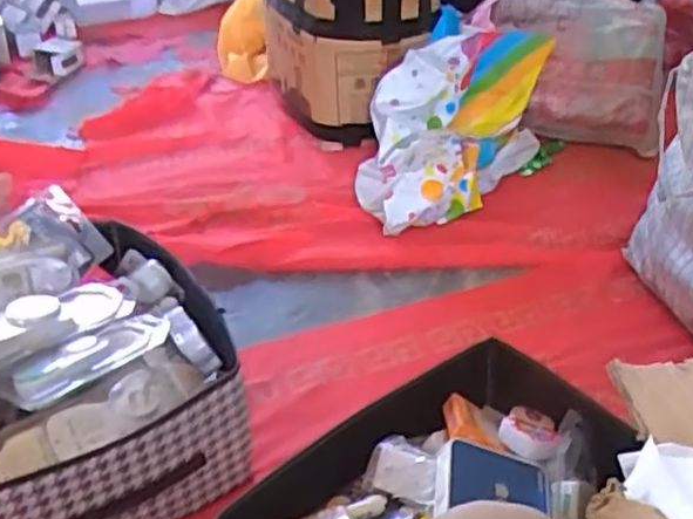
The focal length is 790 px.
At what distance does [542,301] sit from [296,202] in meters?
0.55

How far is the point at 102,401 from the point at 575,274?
83.0cm

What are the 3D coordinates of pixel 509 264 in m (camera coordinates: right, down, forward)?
(0.305, 0.009, 1.447)

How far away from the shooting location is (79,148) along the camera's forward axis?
1.95 meters

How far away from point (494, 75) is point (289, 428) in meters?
0.94

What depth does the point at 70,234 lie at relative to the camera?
124.0cm

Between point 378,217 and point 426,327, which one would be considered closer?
point 426,327

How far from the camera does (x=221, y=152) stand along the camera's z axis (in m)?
1.90

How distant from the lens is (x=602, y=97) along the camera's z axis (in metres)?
1.71

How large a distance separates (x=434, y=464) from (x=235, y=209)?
3.073 feet

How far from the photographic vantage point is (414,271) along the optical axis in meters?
1.43

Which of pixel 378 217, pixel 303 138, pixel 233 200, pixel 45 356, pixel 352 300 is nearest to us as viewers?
pixel 45 356

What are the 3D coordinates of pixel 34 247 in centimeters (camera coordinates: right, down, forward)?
(-42.7, -1.8, 116.6)

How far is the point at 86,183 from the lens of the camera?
1.84 m

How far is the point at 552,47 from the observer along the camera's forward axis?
1.78 m

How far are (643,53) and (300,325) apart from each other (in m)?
1.03

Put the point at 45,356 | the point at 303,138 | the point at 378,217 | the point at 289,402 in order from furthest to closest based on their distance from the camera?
1. the point at 303,138
2. the point at 378,217
3. the point at 289,402
4. the point at 45,356

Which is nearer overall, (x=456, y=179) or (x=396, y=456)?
(x=396, y=456)

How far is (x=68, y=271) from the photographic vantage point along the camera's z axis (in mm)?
1139

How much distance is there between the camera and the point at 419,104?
5.669 ft

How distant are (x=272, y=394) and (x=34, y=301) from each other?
0.35 metres

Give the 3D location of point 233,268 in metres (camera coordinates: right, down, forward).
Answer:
(-0.199, 0.016, 1.466)

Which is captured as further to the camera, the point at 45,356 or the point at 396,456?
the point at 45,356
